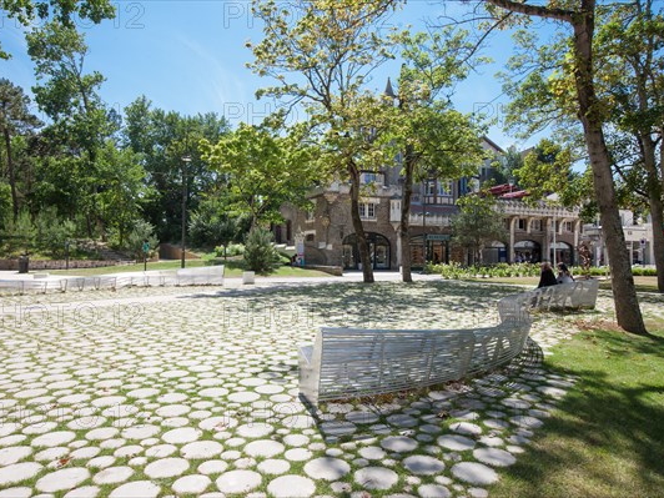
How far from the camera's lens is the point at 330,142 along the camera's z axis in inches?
754

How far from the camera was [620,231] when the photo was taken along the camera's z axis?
9.12 meters

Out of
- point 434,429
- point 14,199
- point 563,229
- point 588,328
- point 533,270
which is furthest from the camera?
point 563,229

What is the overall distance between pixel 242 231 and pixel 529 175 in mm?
33455

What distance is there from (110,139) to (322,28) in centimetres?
3781

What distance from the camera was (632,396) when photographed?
5136 mm

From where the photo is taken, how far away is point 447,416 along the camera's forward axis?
4527 millimetres

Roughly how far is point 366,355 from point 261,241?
25104 millimetres

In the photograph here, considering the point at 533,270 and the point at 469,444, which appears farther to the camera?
the point at 533,270

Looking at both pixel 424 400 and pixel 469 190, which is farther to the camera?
pixel 469 190

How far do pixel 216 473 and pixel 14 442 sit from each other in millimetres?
1979

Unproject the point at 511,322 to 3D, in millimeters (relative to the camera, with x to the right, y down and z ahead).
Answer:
(2886, 1185, 7026)

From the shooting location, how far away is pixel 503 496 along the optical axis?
2.98 metres

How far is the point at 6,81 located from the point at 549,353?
5294 cm

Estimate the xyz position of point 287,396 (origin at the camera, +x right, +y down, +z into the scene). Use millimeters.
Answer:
(-517, 1730, 5211)

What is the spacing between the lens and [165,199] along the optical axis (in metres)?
55.9

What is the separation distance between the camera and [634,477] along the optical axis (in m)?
3.24

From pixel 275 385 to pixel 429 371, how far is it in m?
1.96

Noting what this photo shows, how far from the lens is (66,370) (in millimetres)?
6304

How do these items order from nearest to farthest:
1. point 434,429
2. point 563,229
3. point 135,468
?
point 135,468
point 434,429
point 563,229

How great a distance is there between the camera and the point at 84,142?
145ft

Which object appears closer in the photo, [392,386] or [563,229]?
[392,386]

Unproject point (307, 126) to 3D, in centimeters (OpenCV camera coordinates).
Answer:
(-107, -544, 1968)
